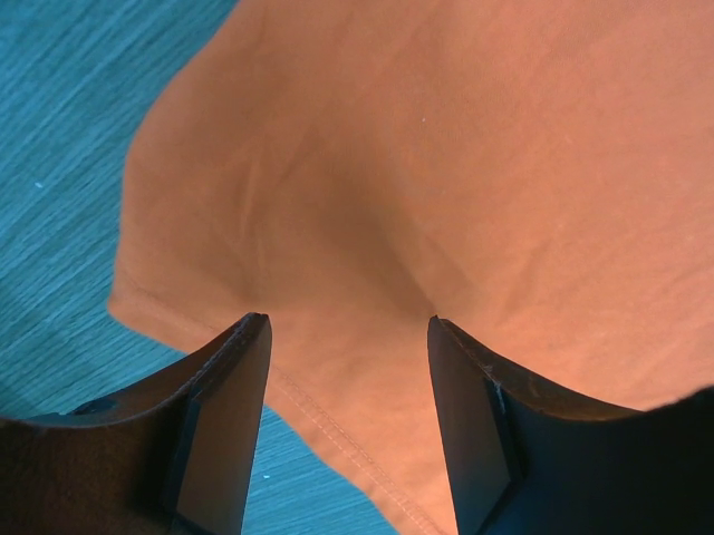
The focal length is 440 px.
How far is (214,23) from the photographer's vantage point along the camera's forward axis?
118 millimetres

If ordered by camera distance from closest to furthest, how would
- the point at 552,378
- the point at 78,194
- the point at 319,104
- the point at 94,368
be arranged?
the point at 319,104, the point at 78,194, the point at 552,378, the point at 94,368

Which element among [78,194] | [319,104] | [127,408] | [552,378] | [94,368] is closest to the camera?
[127,408]

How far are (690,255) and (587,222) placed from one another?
3.6 cm

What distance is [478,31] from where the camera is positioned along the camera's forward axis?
11.3 centimetres

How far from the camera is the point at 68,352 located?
0.616 feet

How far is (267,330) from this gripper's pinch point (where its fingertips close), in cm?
2.7

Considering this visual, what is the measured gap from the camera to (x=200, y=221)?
5.86 inches

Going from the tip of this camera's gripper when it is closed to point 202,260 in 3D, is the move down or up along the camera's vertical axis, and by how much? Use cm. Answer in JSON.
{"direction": "up", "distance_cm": 2.2}

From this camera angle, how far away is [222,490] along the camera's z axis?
9.4 cm

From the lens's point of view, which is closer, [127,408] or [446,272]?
[127,408]

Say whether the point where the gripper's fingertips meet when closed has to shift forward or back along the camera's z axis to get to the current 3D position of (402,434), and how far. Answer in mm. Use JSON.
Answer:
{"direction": "forward", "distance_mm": 44}

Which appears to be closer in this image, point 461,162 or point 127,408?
point 127,408

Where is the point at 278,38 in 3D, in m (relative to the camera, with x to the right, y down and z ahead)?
(-0.022, -0.063, 0.118)

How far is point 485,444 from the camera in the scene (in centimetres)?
8.4

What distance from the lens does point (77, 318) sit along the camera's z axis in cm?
17.7

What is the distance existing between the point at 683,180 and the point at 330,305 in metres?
0.118

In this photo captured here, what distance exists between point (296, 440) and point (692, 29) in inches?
7.98

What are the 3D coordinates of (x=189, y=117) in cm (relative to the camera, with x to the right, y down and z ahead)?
(-5.1, -4.6, 13.1)

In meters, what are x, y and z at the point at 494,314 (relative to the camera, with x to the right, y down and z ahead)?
(0.049, 0.016, 0.157)

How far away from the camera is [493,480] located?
3.14 inches

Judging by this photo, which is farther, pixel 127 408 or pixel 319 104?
pixel 319 104

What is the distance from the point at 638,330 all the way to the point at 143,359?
19.5cm

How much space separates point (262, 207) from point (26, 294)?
11.0 cm

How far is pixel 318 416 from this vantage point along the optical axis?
19.1cm

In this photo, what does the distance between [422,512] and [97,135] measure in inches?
8.64

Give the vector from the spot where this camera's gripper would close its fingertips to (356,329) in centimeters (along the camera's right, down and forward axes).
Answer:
(0.3, 0.4, 1.7)
